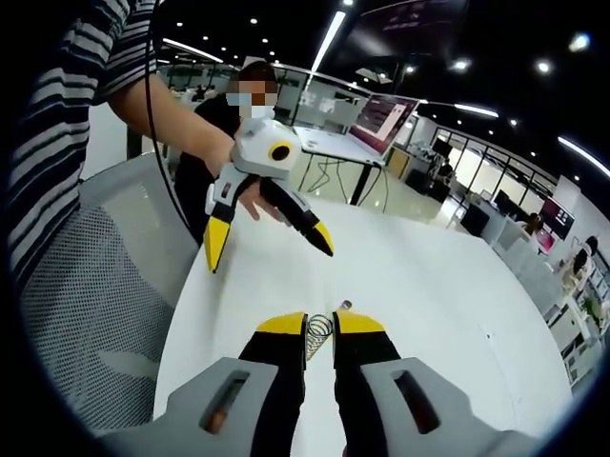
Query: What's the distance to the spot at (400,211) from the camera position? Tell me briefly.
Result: I'd say 314.7 centimeters.
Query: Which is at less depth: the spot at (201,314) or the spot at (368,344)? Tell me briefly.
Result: The spot at (368,344) is in front.
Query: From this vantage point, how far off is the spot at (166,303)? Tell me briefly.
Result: Close to 21.3 centimeters.
